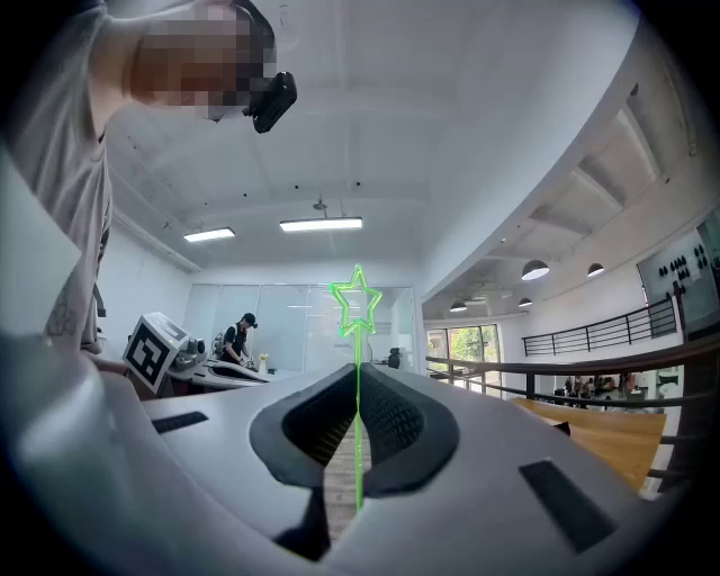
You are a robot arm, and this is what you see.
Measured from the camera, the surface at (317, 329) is 3.0 m away.
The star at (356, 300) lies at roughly 3.1 m from the camera.
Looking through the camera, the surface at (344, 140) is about 2.0 m away.
